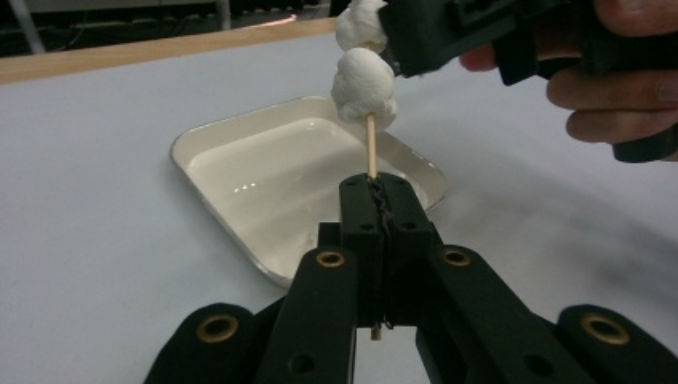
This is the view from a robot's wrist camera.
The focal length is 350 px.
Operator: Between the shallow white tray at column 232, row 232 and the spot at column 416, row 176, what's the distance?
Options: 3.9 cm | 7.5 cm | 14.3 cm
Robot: 14.3 cm
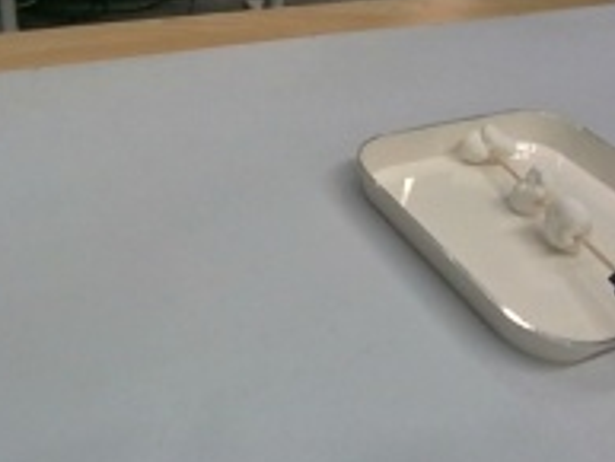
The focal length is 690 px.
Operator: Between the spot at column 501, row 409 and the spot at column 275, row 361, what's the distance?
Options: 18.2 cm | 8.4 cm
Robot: 8.4 cm
